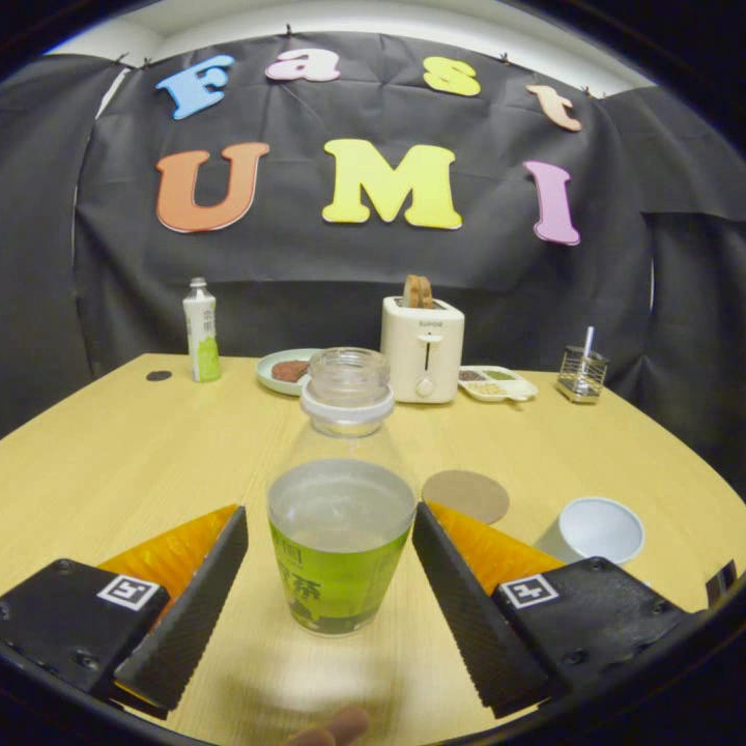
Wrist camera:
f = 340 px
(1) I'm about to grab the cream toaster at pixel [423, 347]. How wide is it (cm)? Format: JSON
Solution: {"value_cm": 12.3}
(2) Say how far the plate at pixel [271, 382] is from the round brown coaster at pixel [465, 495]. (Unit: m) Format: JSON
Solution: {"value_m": 0.368}
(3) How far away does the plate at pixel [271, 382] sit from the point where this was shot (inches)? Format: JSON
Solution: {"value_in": 21.5}
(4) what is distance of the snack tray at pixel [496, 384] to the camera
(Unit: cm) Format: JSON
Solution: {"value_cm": 56.2}
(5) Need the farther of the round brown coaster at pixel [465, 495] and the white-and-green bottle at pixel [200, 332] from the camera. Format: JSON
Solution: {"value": "white-and-green bottle"}
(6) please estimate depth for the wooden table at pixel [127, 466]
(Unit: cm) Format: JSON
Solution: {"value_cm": 30.6}
